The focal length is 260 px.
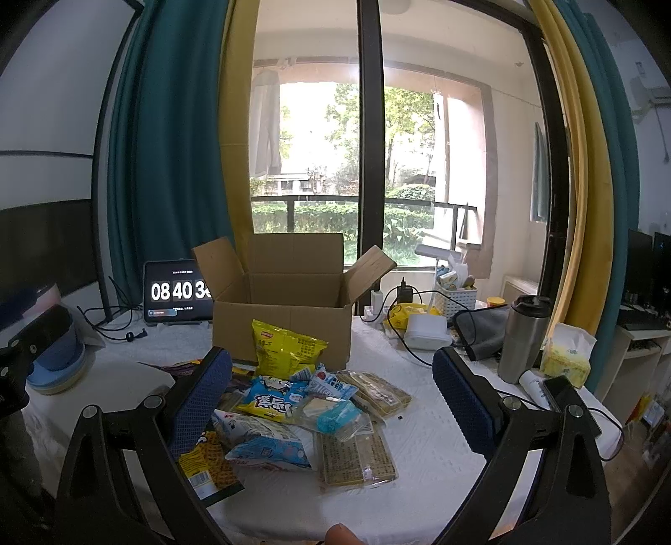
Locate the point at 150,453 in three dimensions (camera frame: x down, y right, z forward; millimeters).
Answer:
(48, -48, 43)

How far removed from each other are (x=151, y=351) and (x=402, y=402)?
0.54 metres

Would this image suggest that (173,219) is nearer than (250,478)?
No

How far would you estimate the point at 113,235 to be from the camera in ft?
1.87

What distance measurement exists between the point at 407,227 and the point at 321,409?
6.977 feet

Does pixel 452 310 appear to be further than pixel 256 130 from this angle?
No

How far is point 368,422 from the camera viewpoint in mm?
310

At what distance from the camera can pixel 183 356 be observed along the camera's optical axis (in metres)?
0.48

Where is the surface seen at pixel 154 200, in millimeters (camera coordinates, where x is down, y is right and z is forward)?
(-216, -513, 600)

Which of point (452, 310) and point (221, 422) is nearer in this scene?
point (221, 422)

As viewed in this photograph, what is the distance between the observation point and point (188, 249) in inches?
26.58

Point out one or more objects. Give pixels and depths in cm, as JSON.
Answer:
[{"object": "open cardboard box", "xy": [281, 319], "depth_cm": 46.1}, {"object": "yellow chip bag", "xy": [285, 346], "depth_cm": 39.9}, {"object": "steel tumbler", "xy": [524, 340], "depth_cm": 35.8}]

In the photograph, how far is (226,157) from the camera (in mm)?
575

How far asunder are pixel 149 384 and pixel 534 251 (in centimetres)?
282.6

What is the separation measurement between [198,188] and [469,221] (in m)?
2.23

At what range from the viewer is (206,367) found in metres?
0.09

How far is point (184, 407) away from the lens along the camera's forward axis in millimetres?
67

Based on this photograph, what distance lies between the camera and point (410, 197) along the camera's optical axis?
6.990ft
